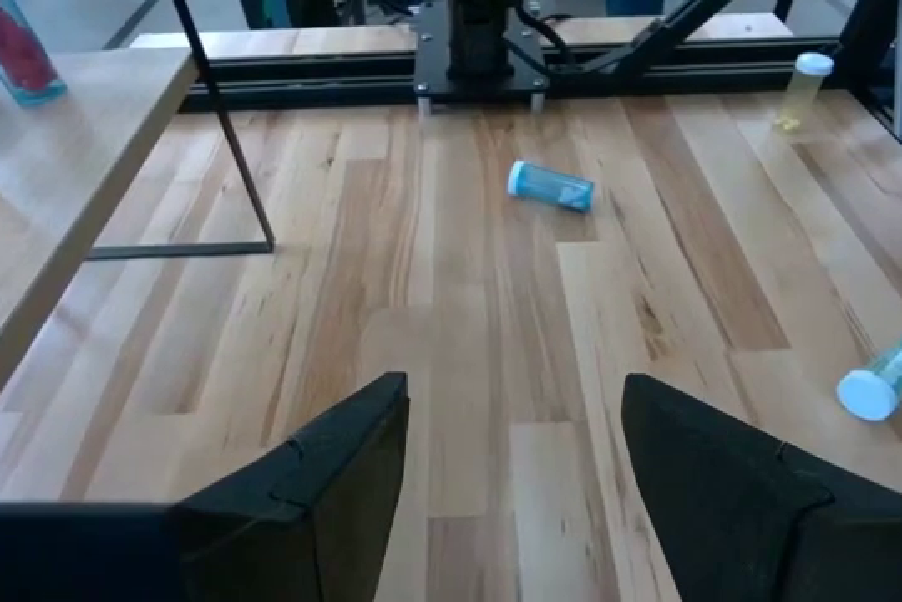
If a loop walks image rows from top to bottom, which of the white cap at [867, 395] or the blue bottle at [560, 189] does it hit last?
the white cap

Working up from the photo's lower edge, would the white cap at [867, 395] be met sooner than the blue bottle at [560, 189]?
yes

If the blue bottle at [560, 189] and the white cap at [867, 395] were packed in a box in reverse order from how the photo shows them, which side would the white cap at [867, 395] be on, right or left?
left

